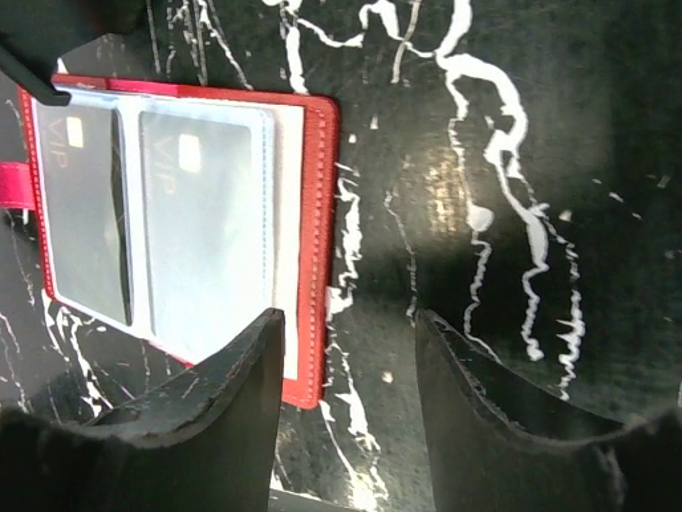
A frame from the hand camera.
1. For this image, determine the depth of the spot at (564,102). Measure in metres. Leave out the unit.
0.119
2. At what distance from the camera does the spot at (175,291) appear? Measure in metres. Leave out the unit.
0.190
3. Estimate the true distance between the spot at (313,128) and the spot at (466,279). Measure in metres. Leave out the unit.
0.062
